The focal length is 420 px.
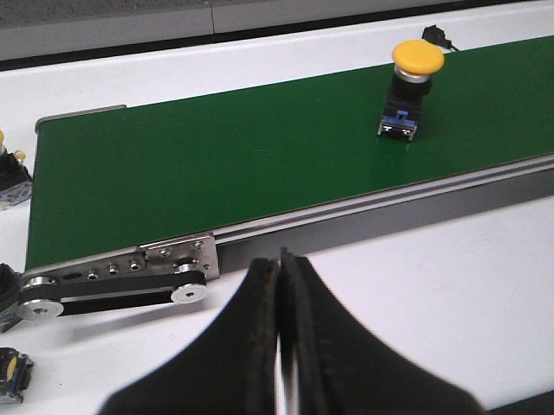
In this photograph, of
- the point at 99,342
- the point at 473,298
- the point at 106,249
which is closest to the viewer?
the point at 106,249

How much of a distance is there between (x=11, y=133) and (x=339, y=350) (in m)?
0.505

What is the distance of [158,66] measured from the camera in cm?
54.3

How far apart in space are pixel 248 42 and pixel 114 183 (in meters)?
0.320

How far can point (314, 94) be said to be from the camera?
40.2 centimetres

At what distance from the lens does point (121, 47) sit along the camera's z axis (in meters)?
0.559

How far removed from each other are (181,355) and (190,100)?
352 mm

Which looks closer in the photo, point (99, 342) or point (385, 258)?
point (99, 342)

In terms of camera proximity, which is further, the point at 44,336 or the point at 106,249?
the point at 44,336

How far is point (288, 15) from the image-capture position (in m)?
0.580

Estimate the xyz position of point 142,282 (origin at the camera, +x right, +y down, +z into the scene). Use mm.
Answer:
(-96, 67, 302)

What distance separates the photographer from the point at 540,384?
1.020 feet

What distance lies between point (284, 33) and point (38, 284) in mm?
454

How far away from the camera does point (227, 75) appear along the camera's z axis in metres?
0.533

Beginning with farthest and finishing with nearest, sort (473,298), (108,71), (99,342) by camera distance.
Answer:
1. (108,71)
2. (473,298)
3. (99,342)

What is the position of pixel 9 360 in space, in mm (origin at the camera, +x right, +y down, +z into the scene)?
(-178, 114, 283)

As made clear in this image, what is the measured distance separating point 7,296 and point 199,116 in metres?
0.205

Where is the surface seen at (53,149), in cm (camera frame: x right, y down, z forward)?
(-18.8, -3.3, 35.8)

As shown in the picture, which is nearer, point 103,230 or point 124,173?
point 103,230

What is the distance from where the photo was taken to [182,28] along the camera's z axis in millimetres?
558

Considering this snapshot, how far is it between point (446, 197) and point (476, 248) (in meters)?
0.057

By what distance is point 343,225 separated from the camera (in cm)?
39.5

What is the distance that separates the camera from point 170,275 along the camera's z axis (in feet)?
1.018
